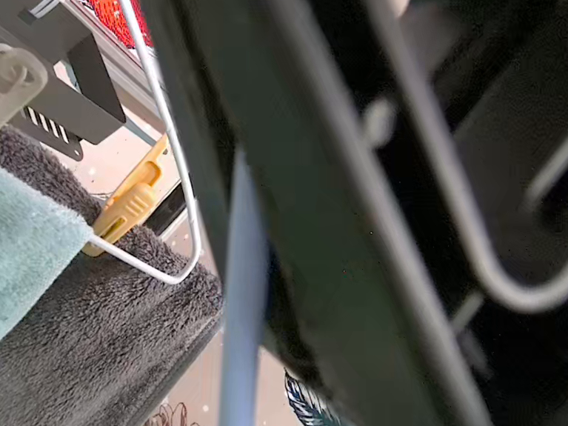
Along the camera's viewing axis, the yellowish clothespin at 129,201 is 0.231 meters out.
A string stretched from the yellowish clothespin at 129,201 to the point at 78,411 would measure 0.124 meters.
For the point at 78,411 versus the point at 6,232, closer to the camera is the point at 6,232.
